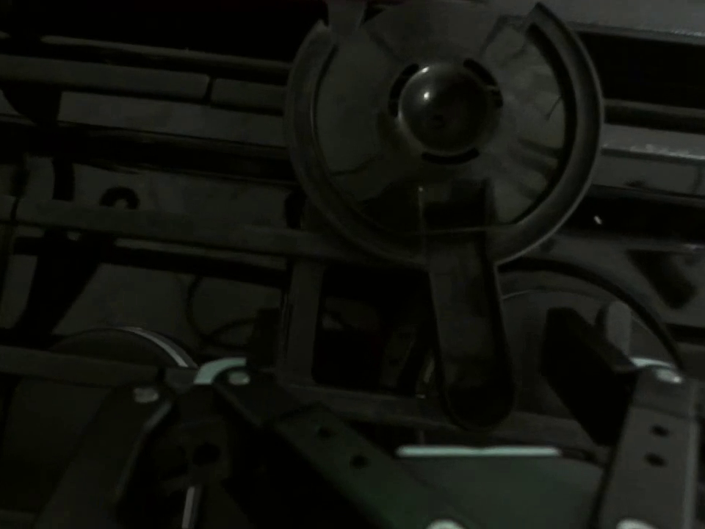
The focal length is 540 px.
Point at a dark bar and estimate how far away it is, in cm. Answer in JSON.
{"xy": [73, 76], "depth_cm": 19.5}
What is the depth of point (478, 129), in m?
0.174
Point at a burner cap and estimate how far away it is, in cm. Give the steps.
Location: (443, 109)
Edge pixels: (287, 131), (598, 129)
Apparent size = √((598 - 287)² + (131 - 129)²) = 311 px
Physical size ≈ 10.2 cm
Depth = focal length · physical size / apparent size = 540 · 10.2 / 311 = 17.7 cm
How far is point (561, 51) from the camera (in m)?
0.178
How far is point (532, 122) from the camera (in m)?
0.176
